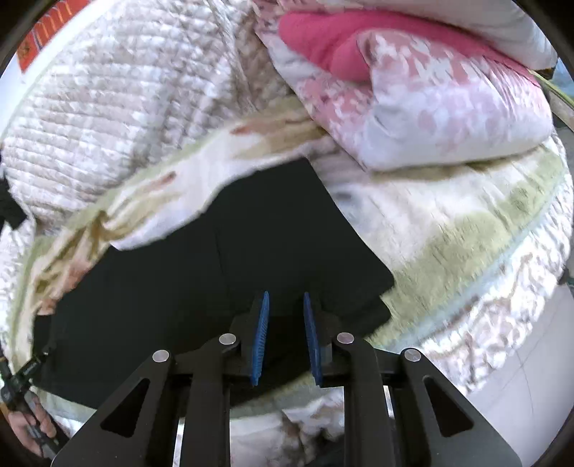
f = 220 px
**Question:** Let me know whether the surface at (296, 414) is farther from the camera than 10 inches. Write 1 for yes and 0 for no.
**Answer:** 0

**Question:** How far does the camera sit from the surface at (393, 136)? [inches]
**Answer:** approximately 6.2 inches

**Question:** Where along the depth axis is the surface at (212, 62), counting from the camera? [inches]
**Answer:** approximately 13.1 inches

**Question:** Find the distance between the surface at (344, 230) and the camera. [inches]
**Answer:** approximately 6.1 inches

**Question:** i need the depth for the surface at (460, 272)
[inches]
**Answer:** approximately 5.0 inches

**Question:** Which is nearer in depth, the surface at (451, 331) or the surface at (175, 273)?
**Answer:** the surface at (451, 331)

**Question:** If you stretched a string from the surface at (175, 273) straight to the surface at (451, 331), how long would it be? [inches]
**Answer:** approximately 9.1 inches

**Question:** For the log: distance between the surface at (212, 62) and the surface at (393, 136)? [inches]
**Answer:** approximately 16.5 inches

